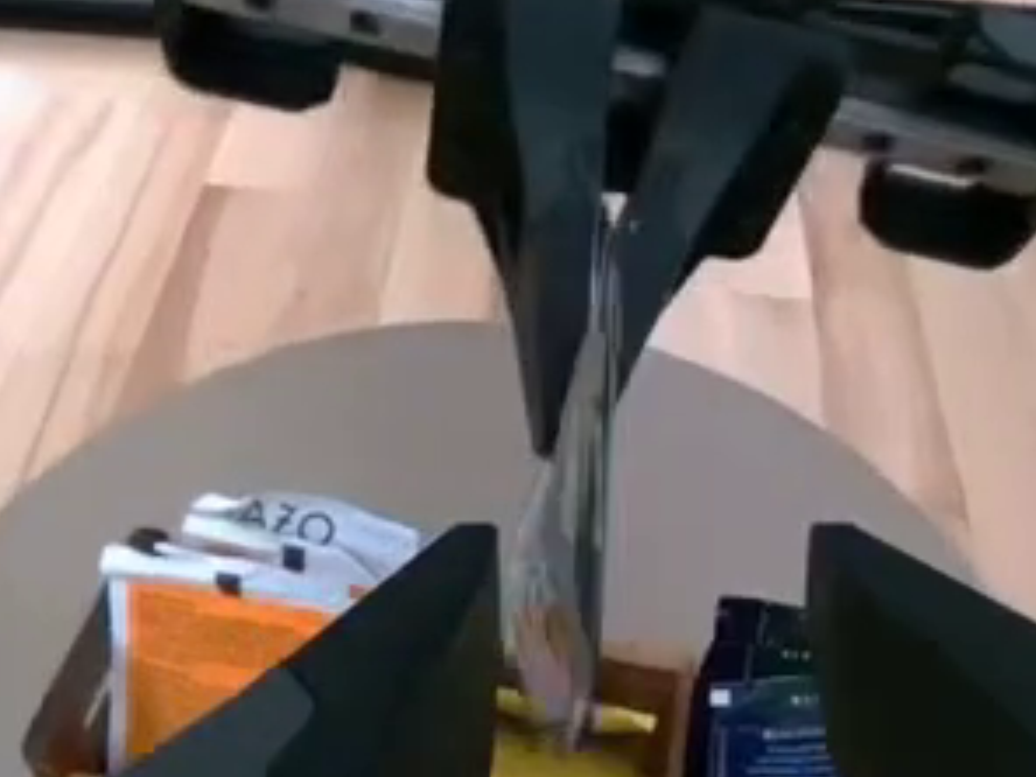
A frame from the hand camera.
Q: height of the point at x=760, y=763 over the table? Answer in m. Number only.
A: 0.061
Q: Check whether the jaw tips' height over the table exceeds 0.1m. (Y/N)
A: Y.
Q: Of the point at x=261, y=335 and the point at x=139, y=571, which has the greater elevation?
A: point at x=139, y=571
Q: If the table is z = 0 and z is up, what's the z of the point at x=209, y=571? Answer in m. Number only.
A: 0.089
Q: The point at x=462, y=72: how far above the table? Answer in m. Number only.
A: 0.220
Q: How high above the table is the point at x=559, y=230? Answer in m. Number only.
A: 0.218
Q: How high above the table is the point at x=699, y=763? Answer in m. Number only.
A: 0.052
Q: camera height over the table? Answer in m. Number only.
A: 0.336
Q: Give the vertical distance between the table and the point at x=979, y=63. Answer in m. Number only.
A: 0.221
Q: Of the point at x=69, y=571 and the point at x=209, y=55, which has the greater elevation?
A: point at x=209, y=55
